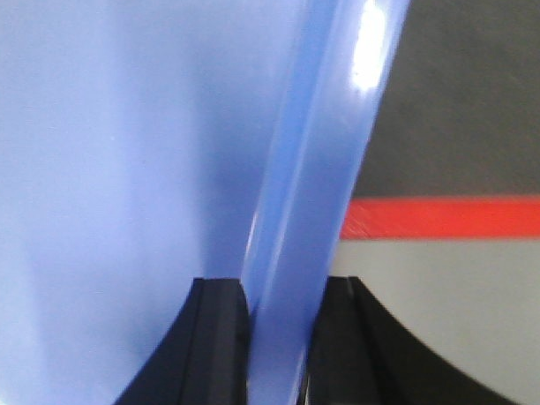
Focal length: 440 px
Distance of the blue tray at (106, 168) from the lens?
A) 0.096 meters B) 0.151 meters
B) 0.151 meters
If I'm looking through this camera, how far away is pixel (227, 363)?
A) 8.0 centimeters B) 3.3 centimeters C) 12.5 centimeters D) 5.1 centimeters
A) 8.0 centimeters
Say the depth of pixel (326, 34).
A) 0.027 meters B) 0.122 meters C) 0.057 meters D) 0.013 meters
B) 0.122 meters
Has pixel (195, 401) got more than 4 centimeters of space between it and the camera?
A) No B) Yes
B) Yes
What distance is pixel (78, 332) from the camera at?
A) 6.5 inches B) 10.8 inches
A) 6.5 inches
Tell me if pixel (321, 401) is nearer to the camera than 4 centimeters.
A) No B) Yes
A) No
